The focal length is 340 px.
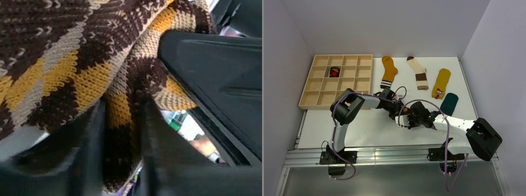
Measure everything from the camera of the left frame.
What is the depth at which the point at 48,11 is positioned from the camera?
6.7 centimetres

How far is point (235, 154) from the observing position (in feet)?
0.518

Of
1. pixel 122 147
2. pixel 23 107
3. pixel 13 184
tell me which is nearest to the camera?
pixel 13 184

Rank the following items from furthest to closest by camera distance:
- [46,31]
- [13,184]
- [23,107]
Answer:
1. [23,107]
2. [46,31]
3. [13,184]

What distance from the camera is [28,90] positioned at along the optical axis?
0.090 m

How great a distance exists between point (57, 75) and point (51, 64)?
0.012m

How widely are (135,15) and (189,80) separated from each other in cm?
4.5

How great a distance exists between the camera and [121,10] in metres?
0.097

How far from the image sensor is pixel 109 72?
0.116m

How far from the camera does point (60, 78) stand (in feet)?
0.348

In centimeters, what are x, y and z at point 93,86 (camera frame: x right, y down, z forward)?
(-1.3, -0.4, 11.9)

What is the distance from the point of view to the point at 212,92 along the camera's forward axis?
142 millimetres

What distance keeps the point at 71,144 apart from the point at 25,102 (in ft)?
0.060

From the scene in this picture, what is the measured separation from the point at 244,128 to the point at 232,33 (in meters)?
0.280

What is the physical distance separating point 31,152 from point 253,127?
0.321 ft

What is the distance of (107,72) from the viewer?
0.115 meters

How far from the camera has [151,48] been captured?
138 mm

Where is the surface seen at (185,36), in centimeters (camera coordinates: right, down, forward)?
(2.3, -2.6, 14.0)

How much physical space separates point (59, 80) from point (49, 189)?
0.150 ft

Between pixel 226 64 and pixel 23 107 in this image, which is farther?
pixel 226 64

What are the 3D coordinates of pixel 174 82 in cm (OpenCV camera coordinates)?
(1.9, -0.7, 14.7)

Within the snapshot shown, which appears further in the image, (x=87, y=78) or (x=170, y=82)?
(x=170, y=82)

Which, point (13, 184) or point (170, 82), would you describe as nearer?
point (13, 184)
